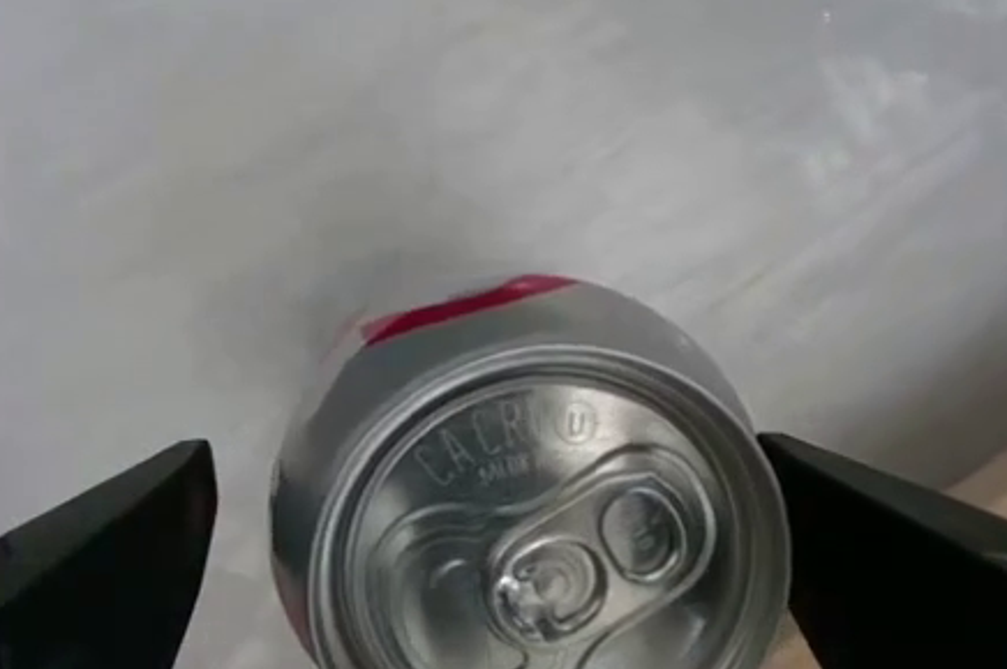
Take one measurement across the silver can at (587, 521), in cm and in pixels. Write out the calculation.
Physical span ≈ 6.0 cm
Opposite edges: (274, 531), (784, 516)
Span in pixels = √((784 − 274)² + (531 − 516)²) = 510 px
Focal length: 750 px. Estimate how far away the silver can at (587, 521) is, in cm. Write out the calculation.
Distance from the camera = focal length × physical span / span in pixels = 750 × 6.0 / 510 = 8.8 cm
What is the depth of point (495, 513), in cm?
8.3
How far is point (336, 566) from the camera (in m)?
0.083
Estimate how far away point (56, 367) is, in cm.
19.8
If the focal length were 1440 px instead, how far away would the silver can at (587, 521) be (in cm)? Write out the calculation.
Distance from the camera = focal length × physical span / span in pixels = 1440 × 6.0 / 510 = 16.9 cm
